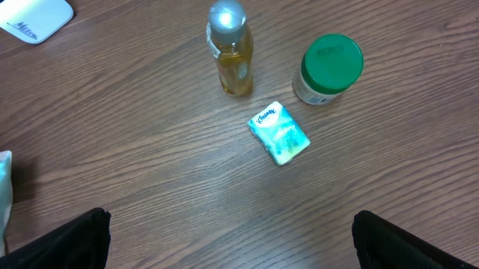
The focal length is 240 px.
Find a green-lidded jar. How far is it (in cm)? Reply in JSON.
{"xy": [328, 73], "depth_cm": 26.9}
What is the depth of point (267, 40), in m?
0.365
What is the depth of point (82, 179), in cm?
35.5
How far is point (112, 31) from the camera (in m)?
0.379
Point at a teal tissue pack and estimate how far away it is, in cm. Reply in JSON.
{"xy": [275, 128], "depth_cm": 32.1}
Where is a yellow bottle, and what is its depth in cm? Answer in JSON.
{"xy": [228, 32], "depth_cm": 20.3}
